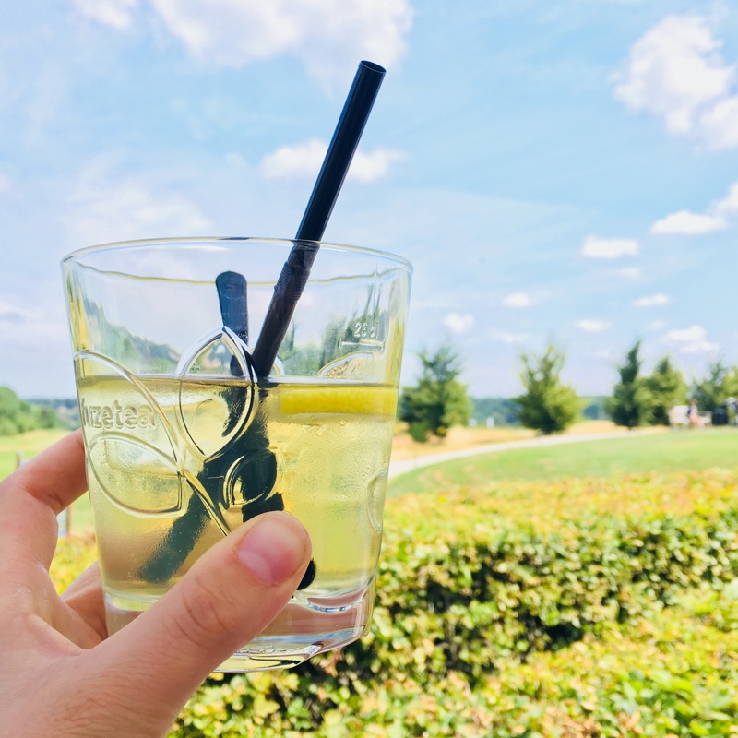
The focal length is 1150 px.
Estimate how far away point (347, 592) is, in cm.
31.2
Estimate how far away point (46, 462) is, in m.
0.396
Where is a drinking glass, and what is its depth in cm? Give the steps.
Pixel: (239, 419)
Opposite edges: (195, 238), (294, 662)
Apparent size = √((294 − 195)² + (662 − 238)²) = 435 px
Physical size ≈ 11.3 cm
Depth = focal length × physical size / apparent size = 1150 × 11.3 / 435 = 29.9 cm
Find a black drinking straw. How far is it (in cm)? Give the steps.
Pixel: (271, 339)
Opposite edges: (168, 578), (367, 62)
Apparent size = √((367 − 168)² + (578 − 62)²) = 553 px
Physical size ≈ 14.2 cm
Depth = focal length × physical size / apparent size = 1150 × 14.2 / 553 = 29.5 cm
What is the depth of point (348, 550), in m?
0.309
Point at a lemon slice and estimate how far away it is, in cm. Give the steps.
Pixel: (338, 399)
Opposite edges: (279, 398), (397, 400)
Apparent size = √((397 − 279)² + (400 − 398)²) = 118 px
Physical size ≈ 3.1 cm
Depth = focal length × physical size / apparent size = 1150 × 3.1 / 118 = 30.2 cm
